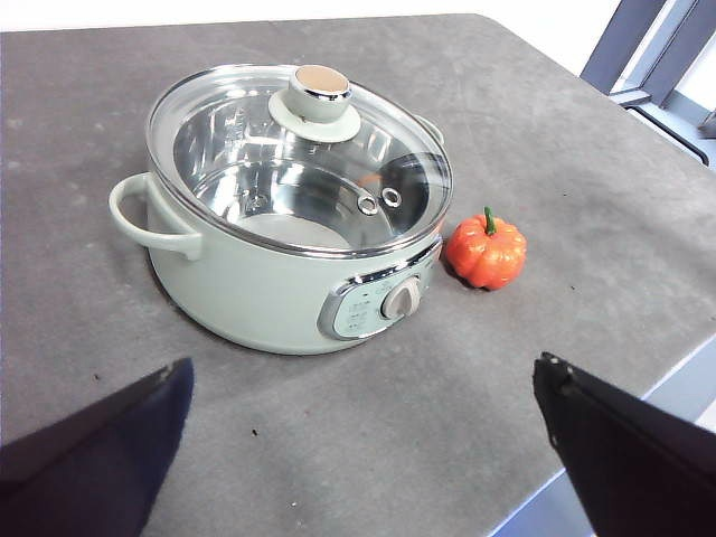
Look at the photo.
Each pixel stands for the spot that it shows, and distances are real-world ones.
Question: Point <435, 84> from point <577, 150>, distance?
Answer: 0.256 m

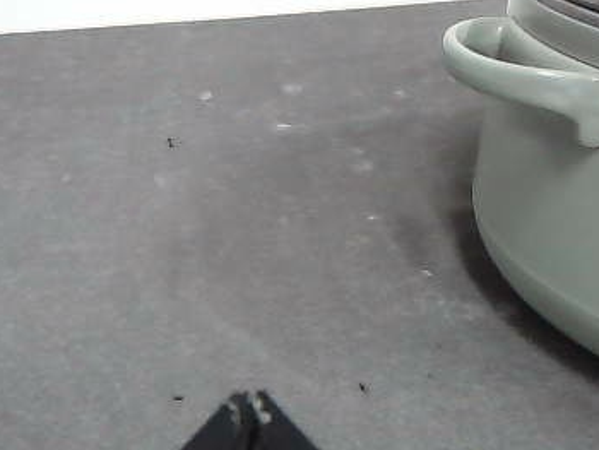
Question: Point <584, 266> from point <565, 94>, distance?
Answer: 0.065 m

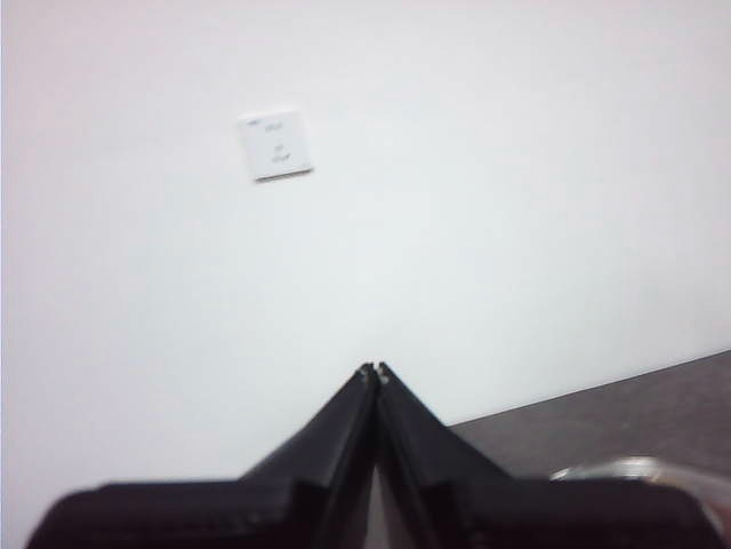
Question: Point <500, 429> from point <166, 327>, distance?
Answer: 0.575 m

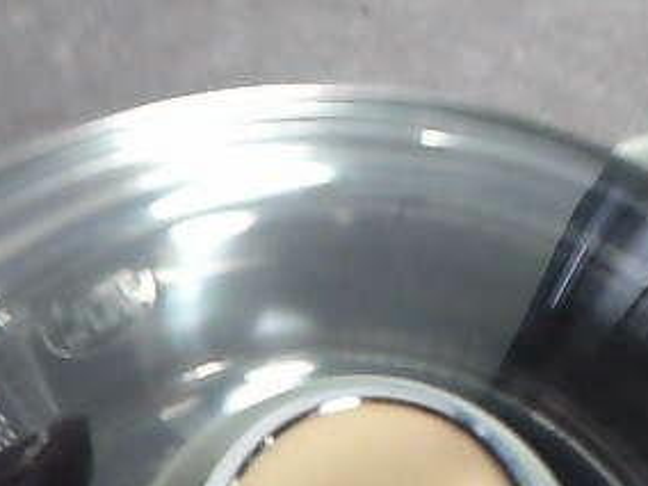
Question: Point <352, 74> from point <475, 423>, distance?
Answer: 0.300 m

